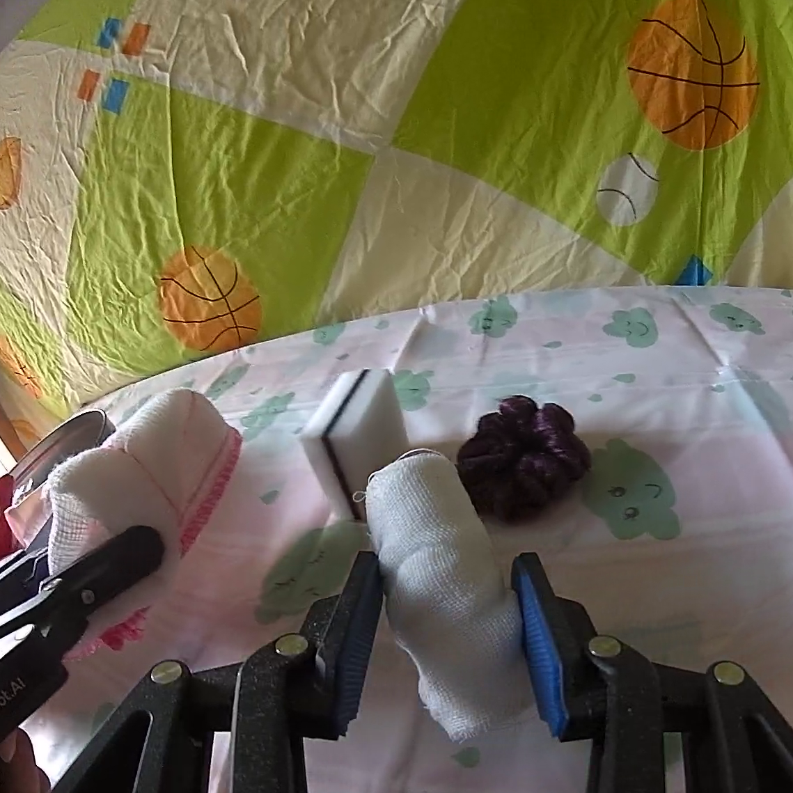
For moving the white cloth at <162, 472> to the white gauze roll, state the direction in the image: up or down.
down

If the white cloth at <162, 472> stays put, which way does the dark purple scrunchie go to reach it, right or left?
left

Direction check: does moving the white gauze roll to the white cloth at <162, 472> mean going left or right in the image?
left

